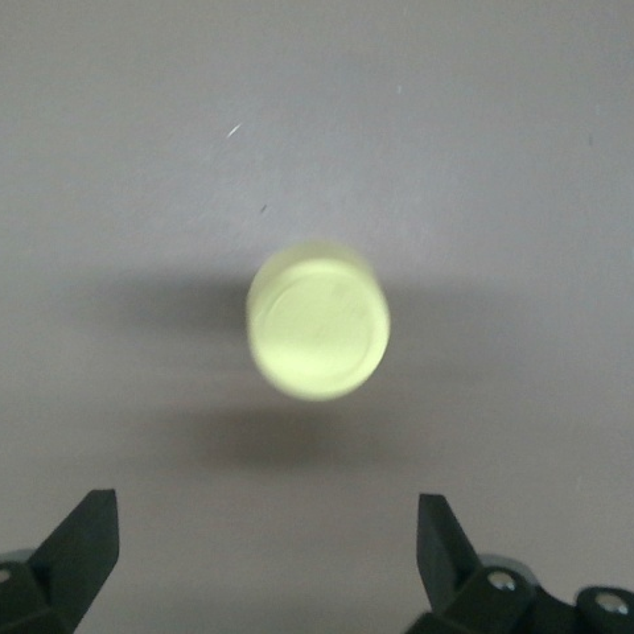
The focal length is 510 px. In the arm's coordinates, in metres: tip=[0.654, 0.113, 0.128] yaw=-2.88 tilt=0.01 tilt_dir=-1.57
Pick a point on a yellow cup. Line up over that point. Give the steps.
Yellow cup: pixel (317, 309)
Where the gripper would land: (285, 401)
Error right in the picture: about 0.017 m
Error up in the picture: about 0.059 m
Picture right, in the arm's axes = (cos(yaw), sin(yaw)) = (cos(-2.88), sin(-2.88)) = (-0.966, -0.259)
Picture up, in the arm's axes = (-sin(yaw), cos(yaw)) = (0.259, -0.966)
Move = error right * picture right + error up * picture up = 0.017 * (-0.966, -0.259) + 0.059 * (0.259, -0.966) = (-0.001, -0.061) m
New position = tip + move = (0.654, 0.113) + (-0.001, -0.061) = (0.653, 0.052) m
Distance to move = sqrt((-0.001)^2 + (-0.061)^2) = 0.061 m
Lined up before the move (within 0.02 m)? 0.061 >= 0.02, so no
